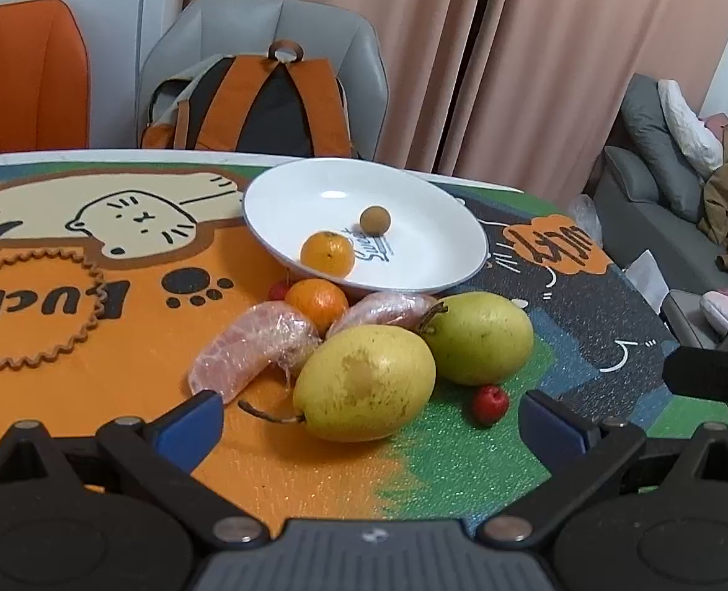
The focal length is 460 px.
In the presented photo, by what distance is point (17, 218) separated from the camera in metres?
0.34

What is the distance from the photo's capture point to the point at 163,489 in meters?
0.07

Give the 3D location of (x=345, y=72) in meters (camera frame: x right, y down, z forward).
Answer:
(-0.036, -0.409, 0.778)

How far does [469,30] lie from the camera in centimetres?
140.8

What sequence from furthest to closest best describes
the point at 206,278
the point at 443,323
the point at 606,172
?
the point at 606,172, the point at 206,278, the point at 443,323

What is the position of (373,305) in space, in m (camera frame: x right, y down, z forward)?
(0.006, 0.006, 0.280)

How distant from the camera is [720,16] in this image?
1.48m

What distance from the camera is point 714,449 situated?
0.07 m

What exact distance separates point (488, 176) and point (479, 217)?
142.6 cm

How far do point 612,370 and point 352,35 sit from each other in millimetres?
735

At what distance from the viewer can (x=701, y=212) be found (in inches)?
63.47

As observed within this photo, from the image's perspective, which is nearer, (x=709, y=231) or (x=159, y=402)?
(x=159, y=402)

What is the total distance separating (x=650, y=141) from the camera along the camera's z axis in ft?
5.58

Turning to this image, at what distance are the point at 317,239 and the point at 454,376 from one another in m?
0.14

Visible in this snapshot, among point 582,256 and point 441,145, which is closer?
point 582,256

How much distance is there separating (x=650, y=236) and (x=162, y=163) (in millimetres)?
1797

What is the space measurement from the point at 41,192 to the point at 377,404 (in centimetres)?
39.6

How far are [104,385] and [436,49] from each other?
155.3cm

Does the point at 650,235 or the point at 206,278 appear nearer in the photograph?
the point at 206,278

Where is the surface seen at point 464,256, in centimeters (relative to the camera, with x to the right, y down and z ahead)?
(8.3, -3.2, 37.6)

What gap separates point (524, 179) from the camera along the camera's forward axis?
6.143 ft

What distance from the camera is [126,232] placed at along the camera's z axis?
13.93 inches

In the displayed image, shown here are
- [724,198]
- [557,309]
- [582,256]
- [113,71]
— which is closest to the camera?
[557,309]
